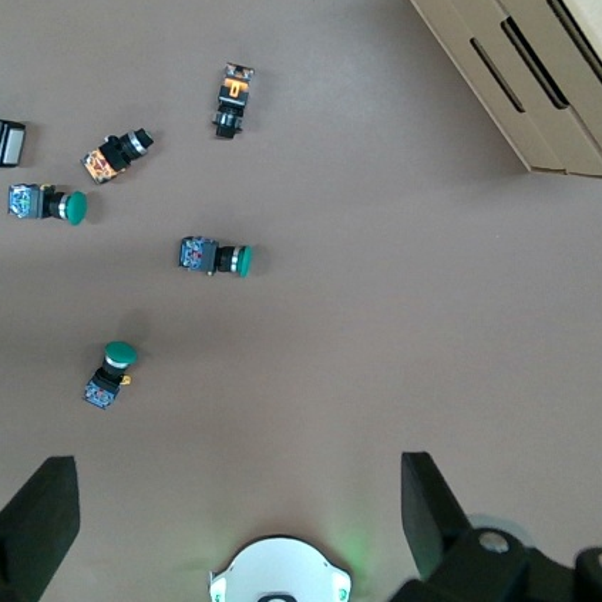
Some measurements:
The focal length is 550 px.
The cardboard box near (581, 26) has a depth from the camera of 36.3 cm.
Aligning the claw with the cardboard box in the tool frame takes 21.6 cm to the right and 19.3 cm up.
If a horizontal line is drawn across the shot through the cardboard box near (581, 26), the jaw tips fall below it.
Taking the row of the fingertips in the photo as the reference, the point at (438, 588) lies below it.
